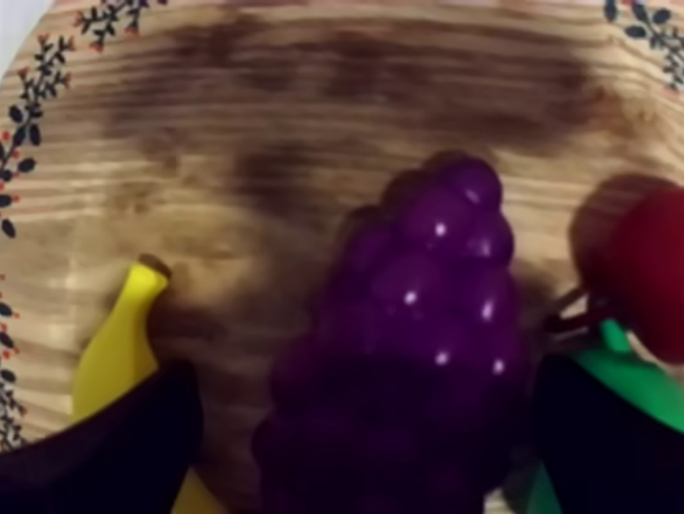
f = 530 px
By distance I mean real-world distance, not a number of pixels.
**Question:** How long would a straight line from the point at <149, 110> to the point at <210, 434> be? No need to be exact. Answer in a sentence.
**Answer:** In the real scene, the point at <149, 110> and the point at <210, 434> are separated by 10 cm, point to point.

**Question:** Tell me which of the point at <429, 220> and the point at <473, 151> is more distant from the lens. Answer in a sentence.
**Answer:** Of the point at <429, 220> and the point at <473, 151>, the camera is farther from the point at <473, 151>.

**Question:** If I'm looking through this camera, how far away is the point at <116, 218>? No need to be exact. Answer in a sentence.
**Answer:** Along the camera's viewing axis, the point at <116, 218> is 15 cm out.

**Question:** The point at <223, 413> — depth? No need to be exact. Answer in a sentence.
**Answer:** The photo places the point at <223, 413> at a depth of 16 cm.

**Question:** Give the depth of the point at <535, 70> relative to the camera. No need to be exact. Answer in a sentence.
**Answer:** The point at <535, 70> has a depth from the camera of 14 cm.

**Question:** Depth to the point at <210, 434>, please. No need to be exact. Answer in a sentence.
**Answer:** The distance between the lens and the point at <210, 434> is 16 cm.

**Question:** What's the distance from my viewpoint to the point at <149, 110>? No need to be exact. Answer in a sentence.
**Answer:** The range from the camera to the point at <149, 110> is 15 cm.

**Question:** Find the distance between the point at <473, 151> and the point at <223, 413>. No need to be exact. Answer in a sentence.
**Answer:** Taking depth into account, the point at <473, 151> and the point at <223, 413> are 11 cm apart.

